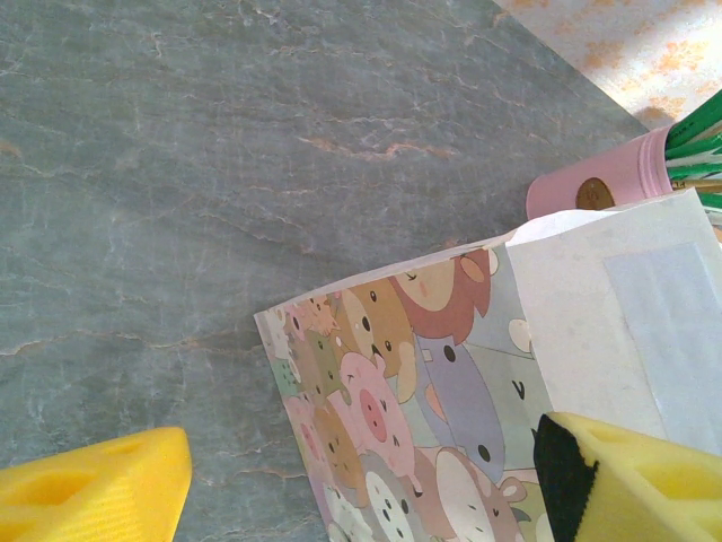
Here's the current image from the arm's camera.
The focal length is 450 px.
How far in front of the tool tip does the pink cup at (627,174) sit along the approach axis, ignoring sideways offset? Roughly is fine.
approximately 35 centimetres
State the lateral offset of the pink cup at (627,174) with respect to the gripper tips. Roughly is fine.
25 centimetres right
